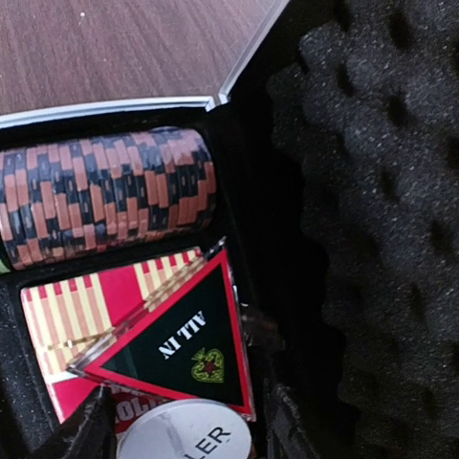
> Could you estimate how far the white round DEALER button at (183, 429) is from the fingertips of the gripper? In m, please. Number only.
0.011
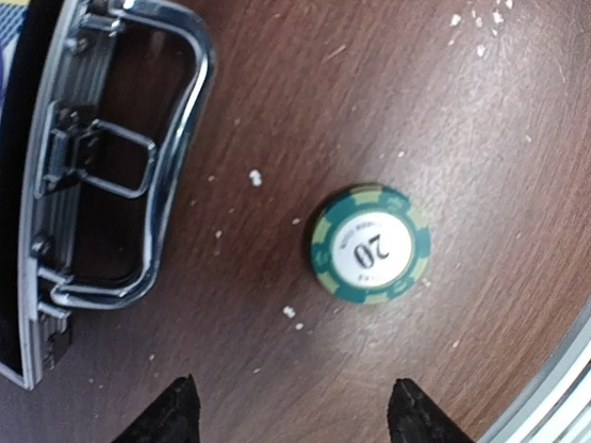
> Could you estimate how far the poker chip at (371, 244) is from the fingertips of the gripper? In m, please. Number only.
0.054
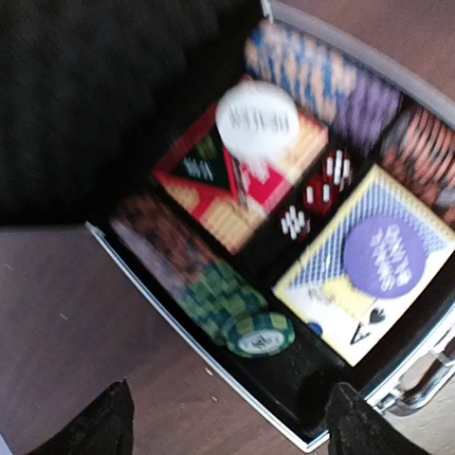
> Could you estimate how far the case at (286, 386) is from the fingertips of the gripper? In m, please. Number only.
0.105
